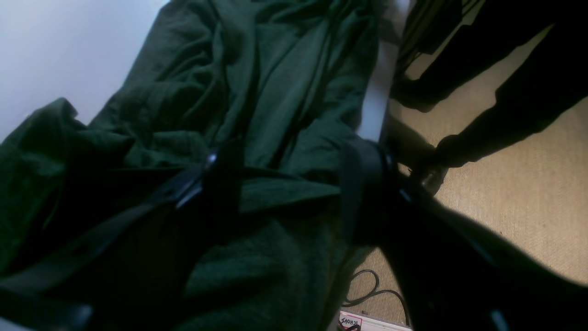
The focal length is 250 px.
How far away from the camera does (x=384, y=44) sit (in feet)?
0.890

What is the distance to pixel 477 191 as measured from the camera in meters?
1.153

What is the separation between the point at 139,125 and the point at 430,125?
124.6cm

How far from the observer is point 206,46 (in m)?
0.224

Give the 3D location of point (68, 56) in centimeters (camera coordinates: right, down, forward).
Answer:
(-20.8, -10.1, 22.2)

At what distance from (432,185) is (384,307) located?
511 mm

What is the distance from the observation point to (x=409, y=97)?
1116 mm

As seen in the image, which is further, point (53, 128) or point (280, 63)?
point (280, 63)

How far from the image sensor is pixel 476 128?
0.805 metres

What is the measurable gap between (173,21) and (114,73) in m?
0.073

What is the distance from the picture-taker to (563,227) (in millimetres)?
1148

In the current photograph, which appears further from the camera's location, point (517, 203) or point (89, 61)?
point (517, 203)

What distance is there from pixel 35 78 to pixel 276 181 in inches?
9.06

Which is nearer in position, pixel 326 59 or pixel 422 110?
pixel 326 59

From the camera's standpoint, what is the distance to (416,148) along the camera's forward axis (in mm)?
1026

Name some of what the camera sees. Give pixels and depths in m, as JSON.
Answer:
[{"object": "shirt", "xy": [275, 92], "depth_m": 0.218}]

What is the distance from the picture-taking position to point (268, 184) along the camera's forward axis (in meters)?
0.185

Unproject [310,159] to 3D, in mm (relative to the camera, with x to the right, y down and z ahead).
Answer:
(9, -7, 199)
